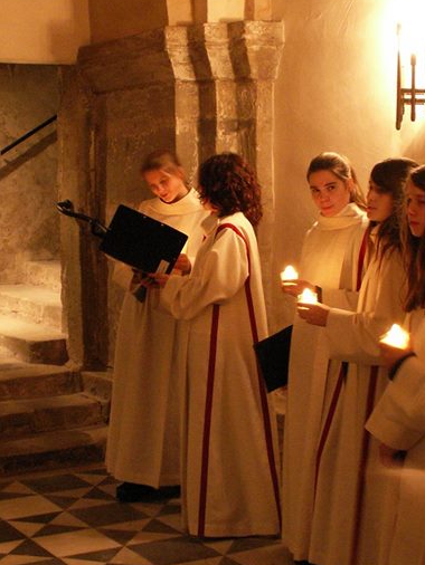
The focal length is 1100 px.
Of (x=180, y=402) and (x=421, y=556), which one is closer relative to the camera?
(x=421, y=556)

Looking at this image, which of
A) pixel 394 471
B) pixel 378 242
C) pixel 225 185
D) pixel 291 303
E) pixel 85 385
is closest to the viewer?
pixel 394 471

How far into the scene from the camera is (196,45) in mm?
6100

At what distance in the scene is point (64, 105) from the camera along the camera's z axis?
7.29m

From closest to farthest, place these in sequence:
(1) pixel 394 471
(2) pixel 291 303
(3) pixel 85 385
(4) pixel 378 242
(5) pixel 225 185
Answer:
(1) pixel 394 471 → (4) pixel 378 242 → (5) pixel 225 185 → (2) pixel 291 303 → (3) pixel 85 385

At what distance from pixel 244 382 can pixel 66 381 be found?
241 centimetres

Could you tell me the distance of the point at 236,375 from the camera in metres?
5.17

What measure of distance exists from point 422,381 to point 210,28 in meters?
3.52

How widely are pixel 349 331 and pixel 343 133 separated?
5.63 ft

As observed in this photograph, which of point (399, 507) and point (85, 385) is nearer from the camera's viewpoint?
point (399, 507)

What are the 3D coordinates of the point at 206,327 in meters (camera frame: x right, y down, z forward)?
(-0.03, 0.21, 5.20)

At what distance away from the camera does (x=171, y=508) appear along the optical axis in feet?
18.6

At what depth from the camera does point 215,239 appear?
5060 millimetres

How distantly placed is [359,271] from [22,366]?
3717 mm

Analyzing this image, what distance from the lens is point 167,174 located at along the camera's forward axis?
561cm

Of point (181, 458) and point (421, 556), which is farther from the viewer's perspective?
point (181, 458)

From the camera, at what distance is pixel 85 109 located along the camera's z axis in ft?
23.3

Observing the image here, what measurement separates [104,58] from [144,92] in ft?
1.27

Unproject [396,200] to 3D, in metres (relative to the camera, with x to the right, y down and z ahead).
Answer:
(0.67, -0.30, 4.00)

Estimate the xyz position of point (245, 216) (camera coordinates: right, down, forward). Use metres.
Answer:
(0.15, -0.31, 5.14)

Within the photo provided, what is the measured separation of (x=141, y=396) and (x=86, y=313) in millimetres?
1534

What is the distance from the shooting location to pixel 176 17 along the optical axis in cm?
620

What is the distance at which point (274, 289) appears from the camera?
241 inches
